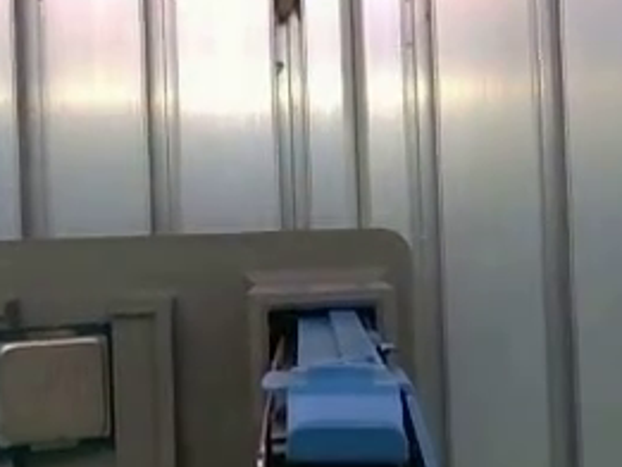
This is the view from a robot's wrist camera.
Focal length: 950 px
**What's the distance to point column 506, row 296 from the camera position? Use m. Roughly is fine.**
0.29

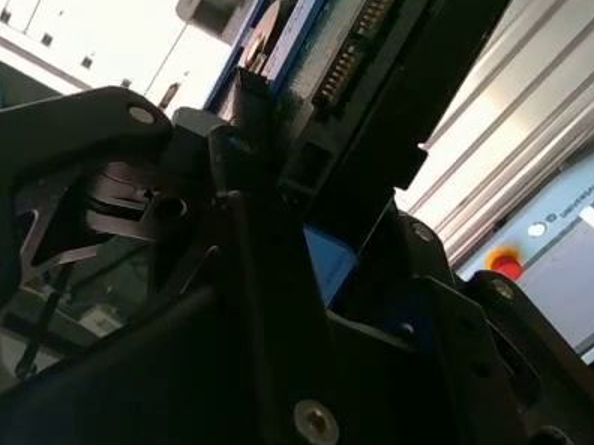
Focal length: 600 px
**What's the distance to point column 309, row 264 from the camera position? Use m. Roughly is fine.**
0.09

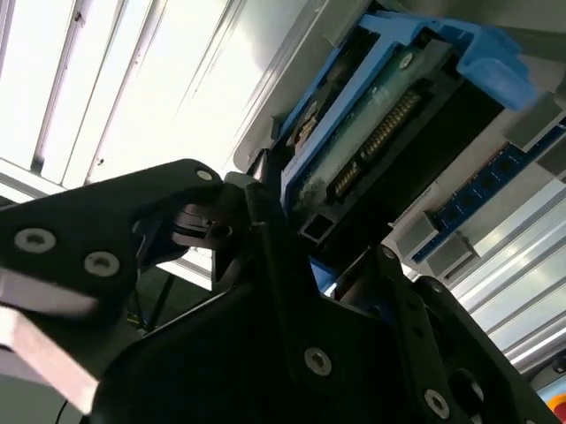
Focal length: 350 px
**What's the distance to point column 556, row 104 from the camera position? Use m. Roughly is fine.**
0.21

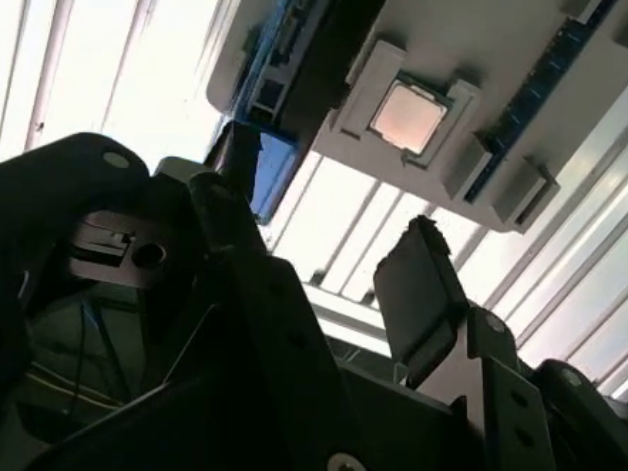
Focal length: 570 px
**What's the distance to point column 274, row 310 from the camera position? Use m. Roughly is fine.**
0.08

